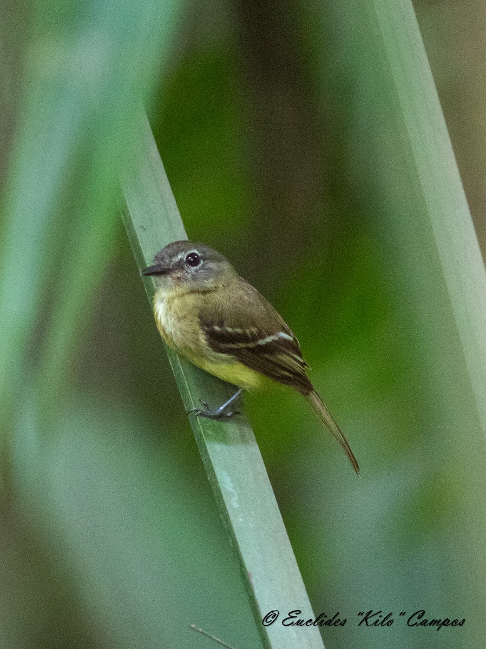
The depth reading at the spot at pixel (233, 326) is 0.372 meters.
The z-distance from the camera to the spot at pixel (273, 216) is 0.347 meters.
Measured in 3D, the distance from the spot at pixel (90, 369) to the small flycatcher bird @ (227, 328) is 0.061 meters.
